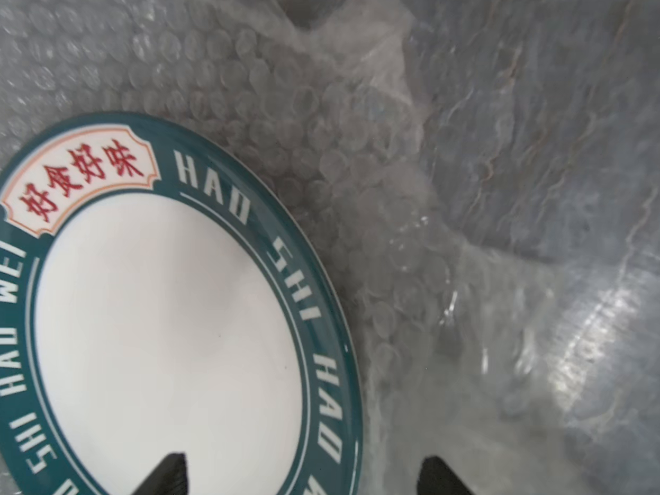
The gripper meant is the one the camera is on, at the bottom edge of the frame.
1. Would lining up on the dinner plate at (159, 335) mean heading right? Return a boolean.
false
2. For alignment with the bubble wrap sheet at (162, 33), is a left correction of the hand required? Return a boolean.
true
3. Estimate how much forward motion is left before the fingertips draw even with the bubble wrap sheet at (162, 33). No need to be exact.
about 10 cm
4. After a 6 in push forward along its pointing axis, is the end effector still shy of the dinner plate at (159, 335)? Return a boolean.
false
